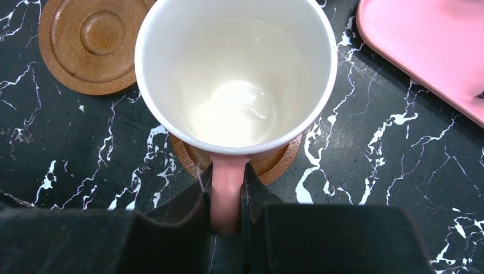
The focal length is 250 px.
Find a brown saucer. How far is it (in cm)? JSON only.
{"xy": [88, 28], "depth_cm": 21.5}
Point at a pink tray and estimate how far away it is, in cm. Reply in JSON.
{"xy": [424, 33], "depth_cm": 20.5}
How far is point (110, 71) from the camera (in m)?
0.21
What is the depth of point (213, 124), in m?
0.16
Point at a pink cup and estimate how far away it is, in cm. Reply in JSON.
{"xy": [236, 58], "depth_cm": 14.7}
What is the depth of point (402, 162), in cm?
20.5
